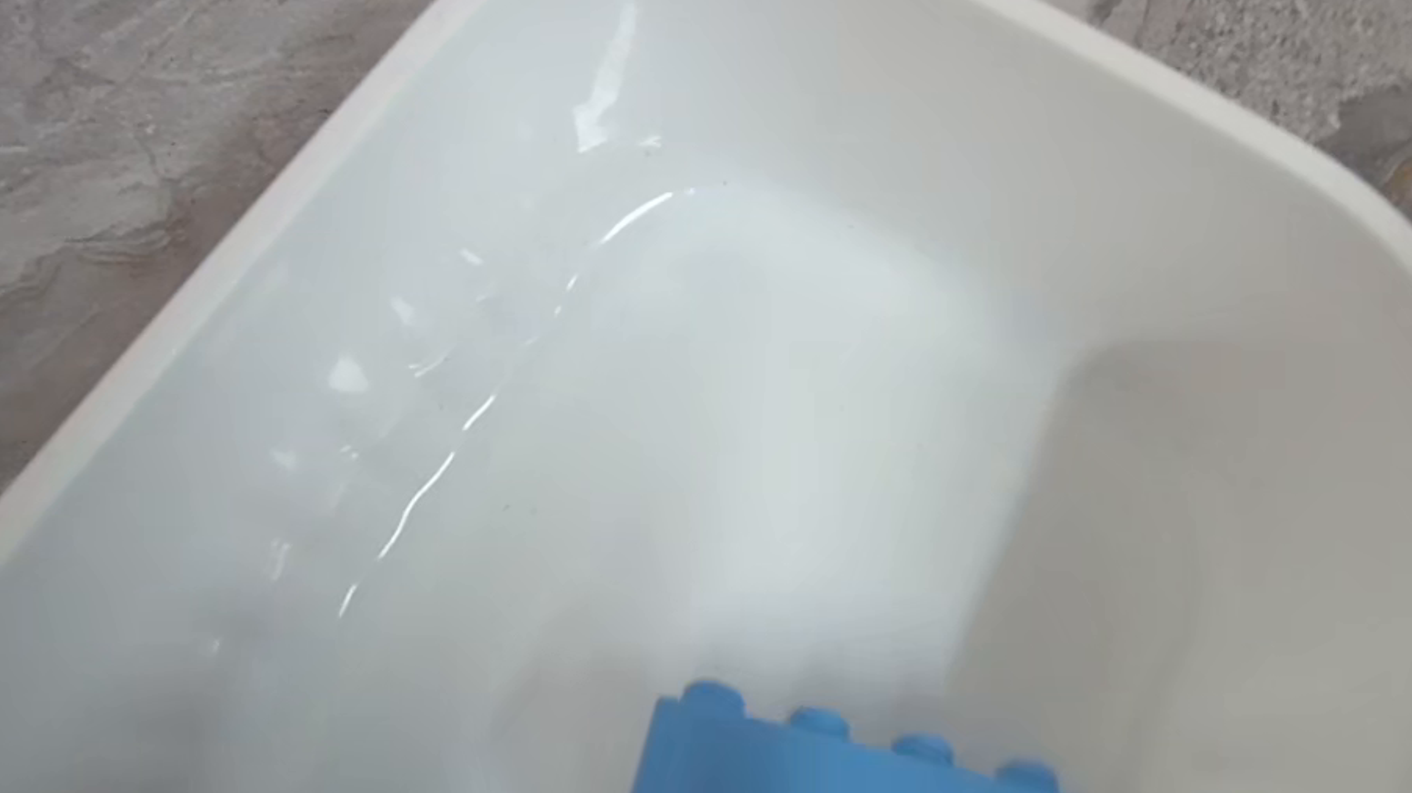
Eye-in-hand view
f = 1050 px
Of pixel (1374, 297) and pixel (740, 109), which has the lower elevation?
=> pixel (740, 109)
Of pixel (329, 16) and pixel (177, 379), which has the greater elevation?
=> pixel (177, 379)
